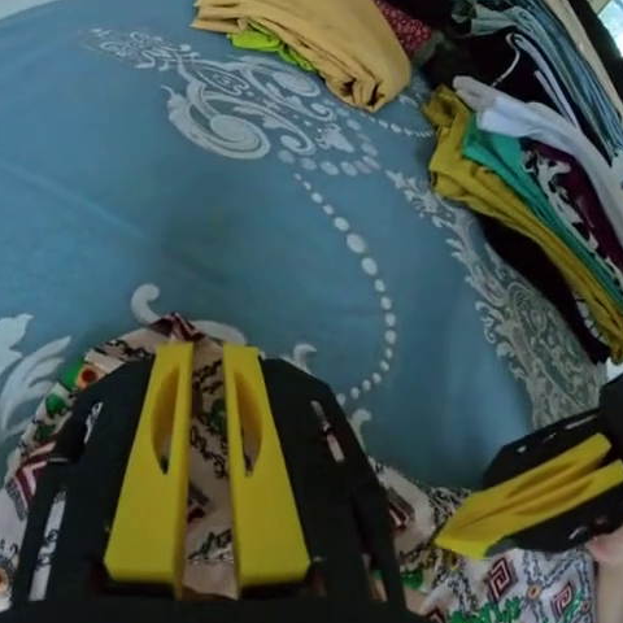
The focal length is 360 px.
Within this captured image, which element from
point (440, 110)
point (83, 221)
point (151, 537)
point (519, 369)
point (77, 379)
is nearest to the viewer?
point (151, 537)

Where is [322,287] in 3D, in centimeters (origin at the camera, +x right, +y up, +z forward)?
(0.8, 1.6, 24.7)

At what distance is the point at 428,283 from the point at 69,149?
0.950 ft

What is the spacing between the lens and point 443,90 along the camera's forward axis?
1.706ft

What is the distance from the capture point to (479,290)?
0.35 metres

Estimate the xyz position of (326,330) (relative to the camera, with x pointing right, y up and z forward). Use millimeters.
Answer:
(10, -11, 233)

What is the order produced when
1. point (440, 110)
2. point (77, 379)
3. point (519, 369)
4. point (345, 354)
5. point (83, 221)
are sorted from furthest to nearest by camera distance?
1. point (440, 110)
2. point (519, 369)
3. point (345, 354)
4. point (83, 221)
5. point (77, 379)

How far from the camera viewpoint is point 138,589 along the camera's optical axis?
0.05m

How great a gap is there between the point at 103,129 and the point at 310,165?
0.17m

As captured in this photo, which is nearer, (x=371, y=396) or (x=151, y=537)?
(x=151, y=537)

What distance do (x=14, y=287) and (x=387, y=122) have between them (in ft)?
1.42

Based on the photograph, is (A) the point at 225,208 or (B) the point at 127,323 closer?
(B) the point at 127,323

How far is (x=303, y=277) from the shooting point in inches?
9.56

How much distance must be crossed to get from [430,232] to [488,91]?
29.5 centimetres

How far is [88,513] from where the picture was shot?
0.06 meters

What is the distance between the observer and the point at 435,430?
244 millimetres

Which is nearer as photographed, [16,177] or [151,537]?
[151,537]

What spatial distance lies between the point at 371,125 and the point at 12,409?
432 millimetres

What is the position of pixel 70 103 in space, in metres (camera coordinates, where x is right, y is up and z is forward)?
(-0.170, 0.170, 0.218)

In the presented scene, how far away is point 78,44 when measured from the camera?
25.7cm

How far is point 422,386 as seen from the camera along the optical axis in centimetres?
25.5

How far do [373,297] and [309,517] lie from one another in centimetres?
20.9

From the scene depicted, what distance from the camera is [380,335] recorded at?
254 mm
